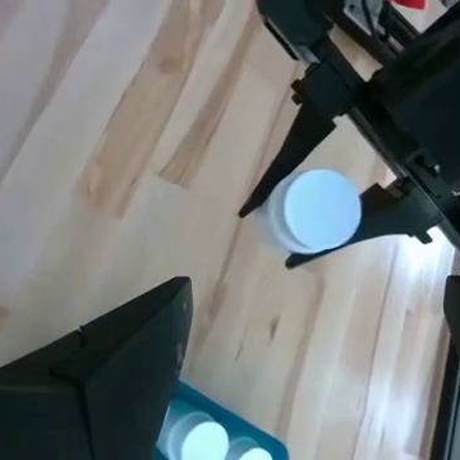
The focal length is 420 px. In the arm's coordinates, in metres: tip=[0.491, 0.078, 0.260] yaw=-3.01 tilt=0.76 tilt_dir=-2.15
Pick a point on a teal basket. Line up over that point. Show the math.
Teal basket: at (237, 426)
Going straight down, the gripper lands at: (127, 303)
Gap right in the picture ≈ 0.077 m
Gap up in the picture ≈ -0.092 m
Picture right, in the arm's axes = (cos(yaw), sin(yaw)) = (cos(-3.01), sin(-3.01)) = (-0.991, -0.131)
Picture up, in the arm's axes = (-sin(yaw), cos(yaw)) = (0.131, -0.991)
Move = gap right × picture right + gap up × picture up = 0.077 × (-0.991, -0.131) + (-0.092) × (0.131, -0.991) = (-0.088, 0.081) m
New position = tip + move = (0.491, 0.078) + (-0.088, 0.081) = (0.403, 0.159) m
Length of the move = √((-0.088)² + 0.081²) = 0.120 m
Lined up before moving (within 0.02 m)? 0.120 ≥ 0.02, so no
